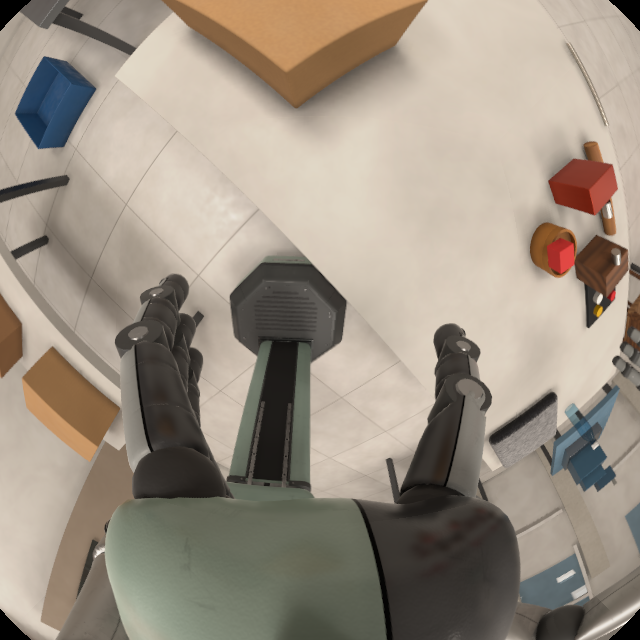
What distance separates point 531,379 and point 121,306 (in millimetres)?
2109

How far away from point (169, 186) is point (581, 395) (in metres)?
2.250

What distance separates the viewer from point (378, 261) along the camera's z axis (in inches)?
17.76

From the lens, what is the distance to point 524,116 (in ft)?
0.932

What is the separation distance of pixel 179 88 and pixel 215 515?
0.541m

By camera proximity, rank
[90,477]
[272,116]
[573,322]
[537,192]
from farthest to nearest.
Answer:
[90,477] > [573,322] > [537,192] > [272,116]

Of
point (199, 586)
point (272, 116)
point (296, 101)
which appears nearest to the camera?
point (199, 586)

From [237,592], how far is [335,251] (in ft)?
1.482

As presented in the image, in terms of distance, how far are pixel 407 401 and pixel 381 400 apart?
21.0 cm

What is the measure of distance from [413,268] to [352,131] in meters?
0.267

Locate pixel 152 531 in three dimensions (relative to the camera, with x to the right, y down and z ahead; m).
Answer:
(-0.023, 0.029, 0.022)

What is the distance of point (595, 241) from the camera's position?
38.6 centimetres

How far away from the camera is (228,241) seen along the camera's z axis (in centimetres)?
117.8

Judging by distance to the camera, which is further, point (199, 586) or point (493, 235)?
point (493, 235)

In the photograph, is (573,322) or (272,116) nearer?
(272,116)

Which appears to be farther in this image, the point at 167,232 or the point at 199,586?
the point at 167,232

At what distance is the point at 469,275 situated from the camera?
1.524 feet

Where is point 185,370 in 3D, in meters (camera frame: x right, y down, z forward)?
(-0.057, 0.021, 0.098)

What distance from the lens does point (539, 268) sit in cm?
45.1

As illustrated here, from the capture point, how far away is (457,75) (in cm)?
26.4

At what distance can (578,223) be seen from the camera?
1.263 ft

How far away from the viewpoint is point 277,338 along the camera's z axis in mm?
1152

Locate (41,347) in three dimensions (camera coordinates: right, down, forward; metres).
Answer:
(-1.141, 0.113, 0.618)
